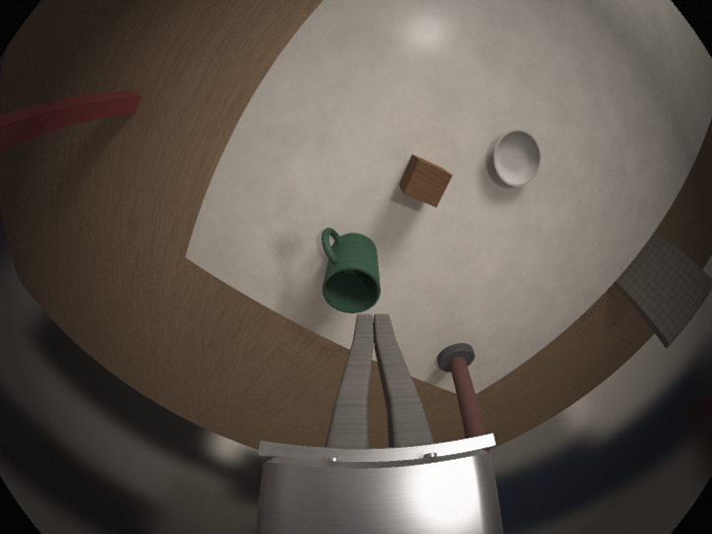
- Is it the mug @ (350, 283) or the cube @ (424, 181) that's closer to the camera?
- The cube
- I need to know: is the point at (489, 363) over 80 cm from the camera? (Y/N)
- N
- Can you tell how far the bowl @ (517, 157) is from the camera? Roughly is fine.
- ~31 cm
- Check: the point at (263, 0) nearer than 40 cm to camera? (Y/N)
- N
